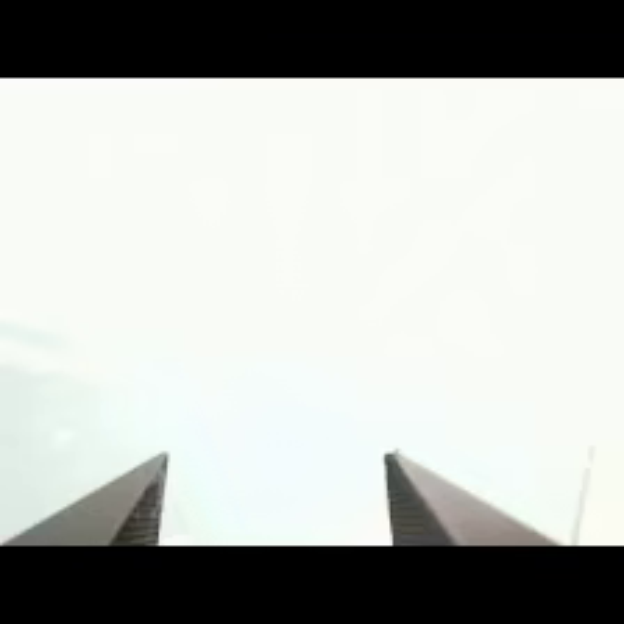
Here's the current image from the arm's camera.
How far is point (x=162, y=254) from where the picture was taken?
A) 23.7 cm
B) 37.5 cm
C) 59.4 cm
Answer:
B
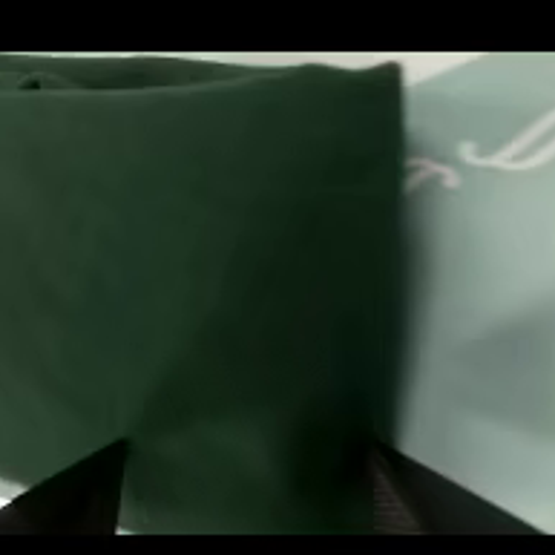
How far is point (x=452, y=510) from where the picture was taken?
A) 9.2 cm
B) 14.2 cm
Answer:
B
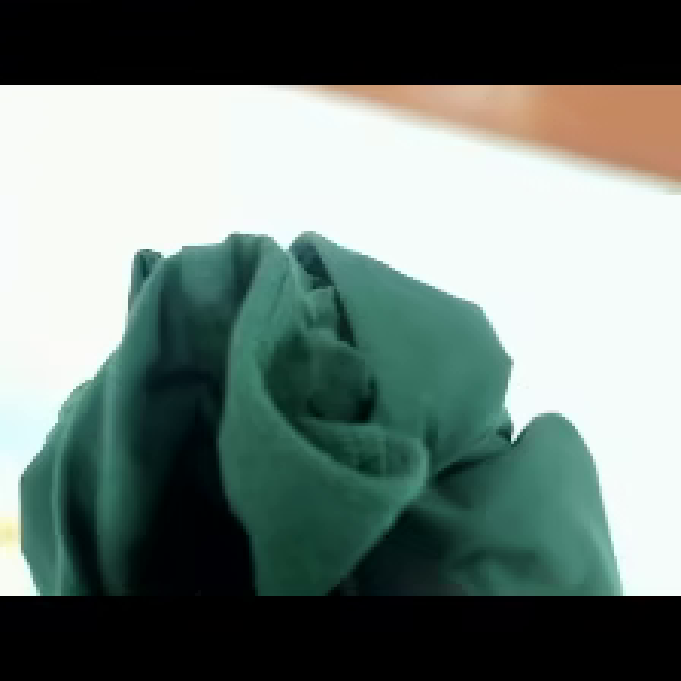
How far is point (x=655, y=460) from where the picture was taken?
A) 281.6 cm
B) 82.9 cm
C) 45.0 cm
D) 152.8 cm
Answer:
C
